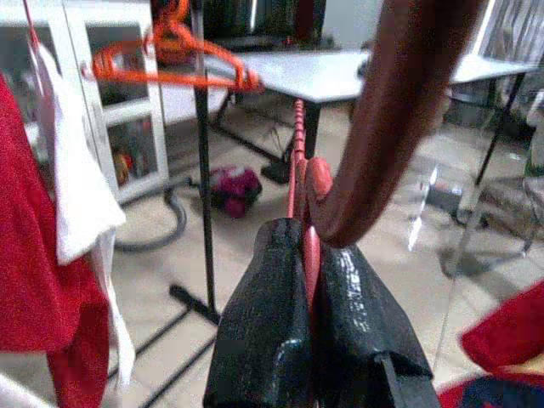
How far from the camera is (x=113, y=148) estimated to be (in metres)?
1.34

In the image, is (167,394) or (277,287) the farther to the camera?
(167,394)

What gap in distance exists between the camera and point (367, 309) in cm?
6.1

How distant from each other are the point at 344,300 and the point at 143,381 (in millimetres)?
961

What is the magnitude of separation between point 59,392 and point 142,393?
0.27 m

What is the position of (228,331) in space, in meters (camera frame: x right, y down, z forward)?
(-0.008, 0.023, 0.061)

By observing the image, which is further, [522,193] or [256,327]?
[522,193]

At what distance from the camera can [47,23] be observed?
40.32 inches

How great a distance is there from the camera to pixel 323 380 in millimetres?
62

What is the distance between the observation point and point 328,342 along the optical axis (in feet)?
0.20

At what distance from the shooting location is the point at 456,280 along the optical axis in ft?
3.90

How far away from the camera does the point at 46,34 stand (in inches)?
40.61

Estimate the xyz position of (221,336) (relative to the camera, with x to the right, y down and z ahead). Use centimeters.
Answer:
(-0.9, 2.4, 6.1)

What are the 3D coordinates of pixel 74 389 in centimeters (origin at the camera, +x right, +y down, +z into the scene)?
(-35.6, 33.7, 61.3)

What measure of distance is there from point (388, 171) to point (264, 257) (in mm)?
31

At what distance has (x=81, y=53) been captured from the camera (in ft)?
3.70

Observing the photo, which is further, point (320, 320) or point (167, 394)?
point (167, 394)

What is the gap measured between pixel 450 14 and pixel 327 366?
0.06 metres

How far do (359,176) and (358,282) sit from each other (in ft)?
0.07

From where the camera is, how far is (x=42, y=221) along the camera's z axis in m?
0.43

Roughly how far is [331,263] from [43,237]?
47.8cm
